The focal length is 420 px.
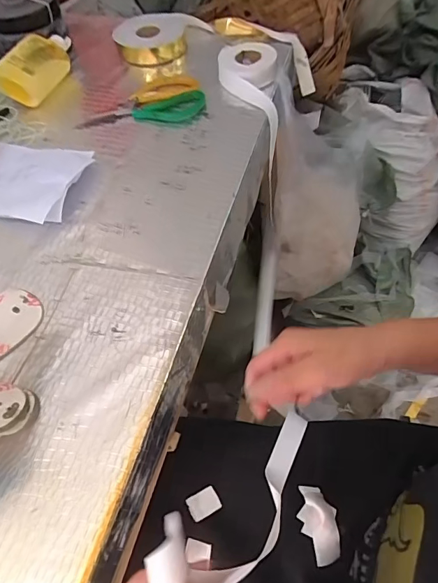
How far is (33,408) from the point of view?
1.275ft

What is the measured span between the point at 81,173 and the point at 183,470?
39.3 cm

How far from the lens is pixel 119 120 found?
0.646 meters

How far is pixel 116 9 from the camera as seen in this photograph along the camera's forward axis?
1.005 m

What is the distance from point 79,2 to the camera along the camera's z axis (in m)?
0.897

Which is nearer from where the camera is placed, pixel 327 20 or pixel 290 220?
pixel 290 220

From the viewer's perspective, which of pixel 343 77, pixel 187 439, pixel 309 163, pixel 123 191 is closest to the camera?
pixel 187 439

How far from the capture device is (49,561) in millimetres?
315

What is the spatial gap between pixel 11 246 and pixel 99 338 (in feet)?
0.585

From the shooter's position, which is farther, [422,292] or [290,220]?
[422,292]

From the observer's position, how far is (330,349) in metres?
0.346

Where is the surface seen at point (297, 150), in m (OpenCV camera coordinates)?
(0.144, -0.251, 0.774)

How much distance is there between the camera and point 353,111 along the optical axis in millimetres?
1013

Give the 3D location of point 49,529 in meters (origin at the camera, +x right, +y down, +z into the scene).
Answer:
(-0.134, 0.190, 0.329)

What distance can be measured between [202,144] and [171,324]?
0.290 metres

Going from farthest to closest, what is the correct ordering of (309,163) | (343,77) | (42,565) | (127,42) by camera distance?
(343,77)
(309,163)
(127,42)
(42,565)

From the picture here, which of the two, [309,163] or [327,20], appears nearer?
[309,163]

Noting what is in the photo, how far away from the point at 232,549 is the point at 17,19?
820mm

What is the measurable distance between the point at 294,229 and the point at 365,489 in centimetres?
53.8

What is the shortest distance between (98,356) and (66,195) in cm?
23.1

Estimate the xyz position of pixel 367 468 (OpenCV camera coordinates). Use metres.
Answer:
(0.164, 0.197, 0.436)

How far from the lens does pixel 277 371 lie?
0.347m

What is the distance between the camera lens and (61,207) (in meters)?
0.539
